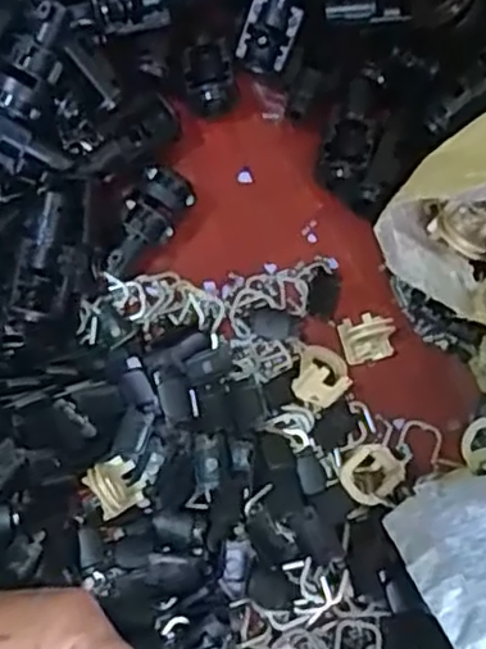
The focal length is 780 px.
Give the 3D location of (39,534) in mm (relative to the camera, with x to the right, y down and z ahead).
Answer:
(-85, 88, 319)

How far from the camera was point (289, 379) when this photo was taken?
1.143 feet

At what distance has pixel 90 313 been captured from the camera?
348 mm

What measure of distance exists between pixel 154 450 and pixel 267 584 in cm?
7.2

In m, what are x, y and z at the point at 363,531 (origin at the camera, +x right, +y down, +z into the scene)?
(0.051, 0.088, 0.334)

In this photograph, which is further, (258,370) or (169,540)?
(258,370)

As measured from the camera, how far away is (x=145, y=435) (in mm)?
330

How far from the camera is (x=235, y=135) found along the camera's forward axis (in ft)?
1.262

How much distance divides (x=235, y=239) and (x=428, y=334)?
0.099 m

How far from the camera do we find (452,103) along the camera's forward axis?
0.356m

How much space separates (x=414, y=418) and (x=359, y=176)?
112 mm

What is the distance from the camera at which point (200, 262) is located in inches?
14.36

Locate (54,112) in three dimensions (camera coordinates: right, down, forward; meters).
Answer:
(-0.084, -0.094, 0.346)

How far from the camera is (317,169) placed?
1.237 feet

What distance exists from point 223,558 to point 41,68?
0.223m

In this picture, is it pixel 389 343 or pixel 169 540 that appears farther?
pixel 389 343

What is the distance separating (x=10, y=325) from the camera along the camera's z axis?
339mm

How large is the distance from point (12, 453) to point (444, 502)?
0.172 m

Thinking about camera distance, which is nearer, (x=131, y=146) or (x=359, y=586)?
(x=359, y=586)

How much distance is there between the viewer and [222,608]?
1.035 feet

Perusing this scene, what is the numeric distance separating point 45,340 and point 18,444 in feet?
0.149
